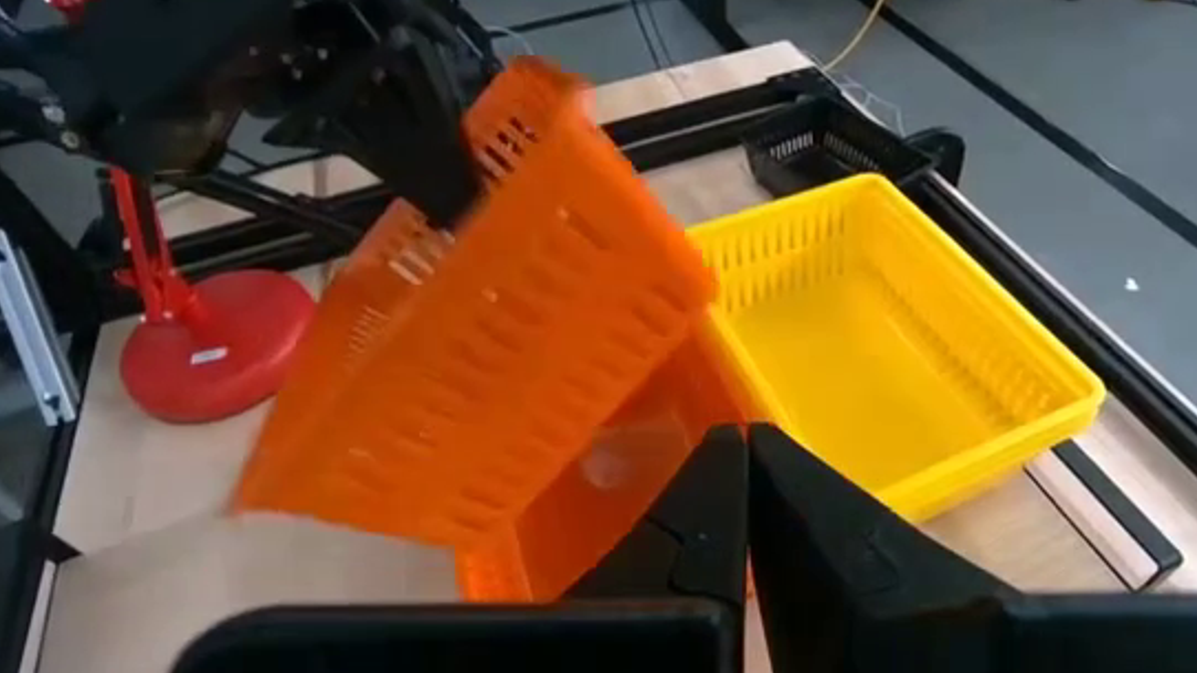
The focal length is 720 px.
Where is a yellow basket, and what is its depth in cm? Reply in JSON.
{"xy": [904, 369], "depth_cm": 34.5}
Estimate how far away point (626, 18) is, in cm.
310.3
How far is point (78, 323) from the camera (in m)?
0.612
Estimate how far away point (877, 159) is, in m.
0.698
